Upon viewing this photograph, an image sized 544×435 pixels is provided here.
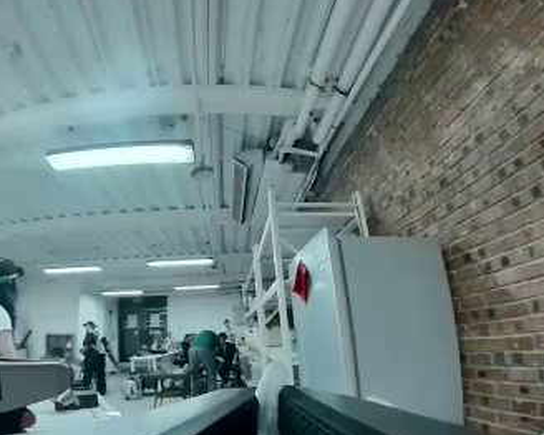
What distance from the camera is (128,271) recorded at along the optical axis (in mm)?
3410

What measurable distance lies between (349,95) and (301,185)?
105.6cm

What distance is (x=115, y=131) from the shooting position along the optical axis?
1.918 metres

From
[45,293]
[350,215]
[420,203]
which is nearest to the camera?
[420,203]

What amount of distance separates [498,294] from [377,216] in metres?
0.857

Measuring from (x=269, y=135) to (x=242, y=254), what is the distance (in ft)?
6.621

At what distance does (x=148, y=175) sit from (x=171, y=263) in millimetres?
1501

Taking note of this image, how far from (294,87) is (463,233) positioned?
1514mm

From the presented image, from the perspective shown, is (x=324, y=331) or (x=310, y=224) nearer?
(x=324, y=331)

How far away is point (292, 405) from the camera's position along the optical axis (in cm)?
8.3

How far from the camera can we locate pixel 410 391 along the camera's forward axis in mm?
643

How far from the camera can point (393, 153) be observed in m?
1.321

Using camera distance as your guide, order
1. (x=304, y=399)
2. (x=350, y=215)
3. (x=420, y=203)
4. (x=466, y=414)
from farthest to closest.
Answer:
1. (x=350, y=215)
2. (x=420, y=203)
3. (x=466, y=414)
4. (x=304, y=399)

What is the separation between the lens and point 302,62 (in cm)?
163.4

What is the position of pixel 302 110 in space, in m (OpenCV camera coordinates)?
(0.187, -0.672, 1.541)

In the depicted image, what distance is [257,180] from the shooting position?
2.335 m

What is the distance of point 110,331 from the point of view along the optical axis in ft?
10.087

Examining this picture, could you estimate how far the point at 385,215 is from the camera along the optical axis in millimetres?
1391

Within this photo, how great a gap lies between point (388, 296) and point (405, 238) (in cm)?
25.0

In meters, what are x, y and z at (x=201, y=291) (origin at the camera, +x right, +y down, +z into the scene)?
(-1.071, 1.090, 3.576)

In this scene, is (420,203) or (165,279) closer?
(420,203)

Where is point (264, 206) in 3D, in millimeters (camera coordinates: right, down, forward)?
(-81, -119, 2741)

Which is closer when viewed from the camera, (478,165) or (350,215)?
(478,165)
